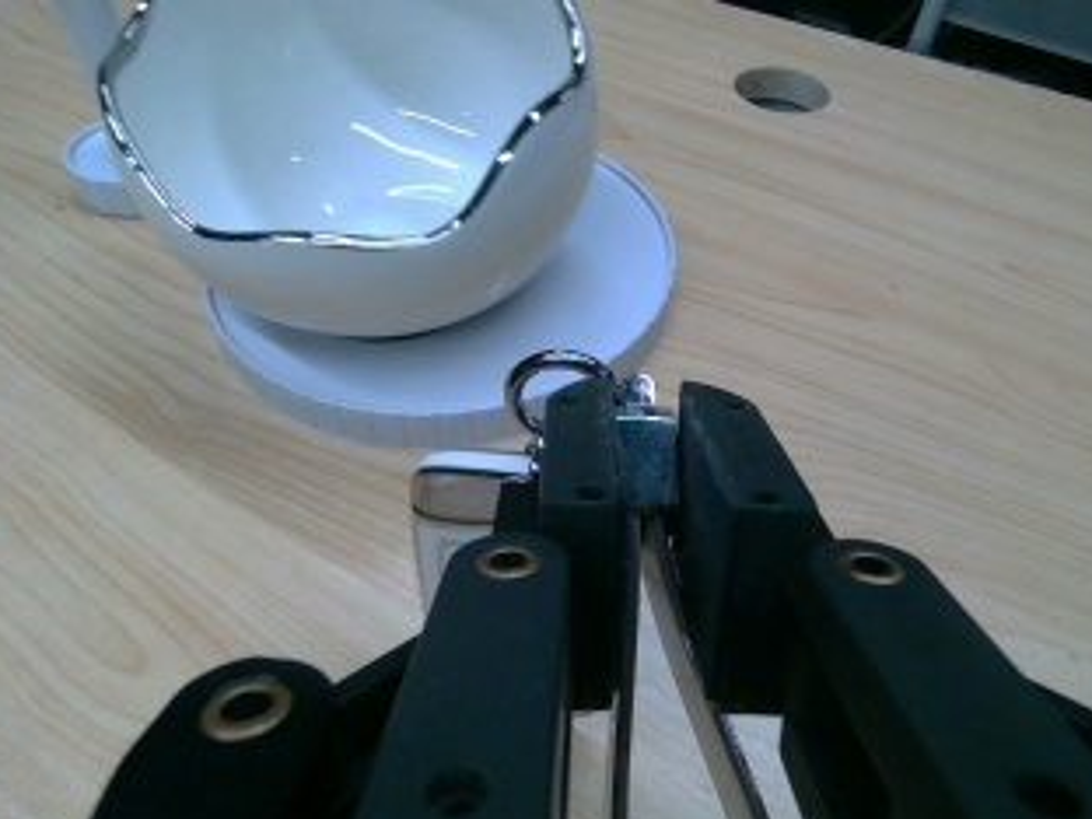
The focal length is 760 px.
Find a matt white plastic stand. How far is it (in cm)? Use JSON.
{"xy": [614, 278], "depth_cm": 27.0}
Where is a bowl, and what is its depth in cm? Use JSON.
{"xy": [351, 173], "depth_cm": 25.9}
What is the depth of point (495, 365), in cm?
24.1
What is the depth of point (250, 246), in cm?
18.7
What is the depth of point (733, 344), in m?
0.271
